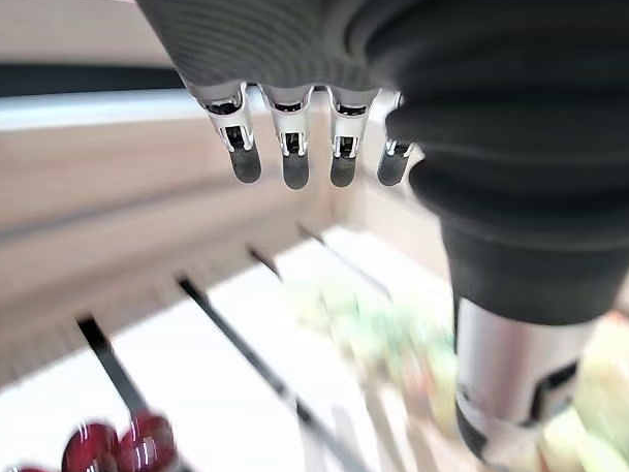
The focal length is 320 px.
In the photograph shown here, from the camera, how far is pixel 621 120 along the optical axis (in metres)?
0.042

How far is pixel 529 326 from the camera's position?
2.38 inches

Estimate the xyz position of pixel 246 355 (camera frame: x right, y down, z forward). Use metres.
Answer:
(-0.048, 0.084, 0.222)

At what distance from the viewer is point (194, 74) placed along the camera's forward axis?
0.085 metres

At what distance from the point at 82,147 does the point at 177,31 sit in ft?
0.601

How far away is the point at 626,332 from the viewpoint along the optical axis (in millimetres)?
218

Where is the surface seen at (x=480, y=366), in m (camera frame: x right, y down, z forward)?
(0.037, 0.029, 0.070)

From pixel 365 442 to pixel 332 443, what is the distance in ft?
0.068

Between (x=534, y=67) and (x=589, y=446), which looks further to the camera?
(x=589, y=446)

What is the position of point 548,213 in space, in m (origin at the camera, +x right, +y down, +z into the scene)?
(0.037, -0.003, 0.051)

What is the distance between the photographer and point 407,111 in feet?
0.201

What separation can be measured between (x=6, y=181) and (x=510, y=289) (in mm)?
255

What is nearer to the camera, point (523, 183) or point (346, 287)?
point (523, 183)

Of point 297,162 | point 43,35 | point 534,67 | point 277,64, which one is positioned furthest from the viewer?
point 43,35

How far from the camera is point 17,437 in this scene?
16.4 cm

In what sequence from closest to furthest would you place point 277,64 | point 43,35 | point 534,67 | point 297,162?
point 534,67, point 277,64, point 297,162, point 43,35

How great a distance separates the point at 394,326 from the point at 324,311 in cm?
5.5

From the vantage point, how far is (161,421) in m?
0.177

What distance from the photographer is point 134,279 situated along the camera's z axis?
0.858 ft

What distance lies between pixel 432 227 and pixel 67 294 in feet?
1.103

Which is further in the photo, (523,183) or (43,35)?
(43,35)

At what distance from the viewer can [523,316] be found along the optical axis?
0.197 ft

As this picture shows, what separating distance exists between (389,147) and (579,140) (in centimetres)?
11.0
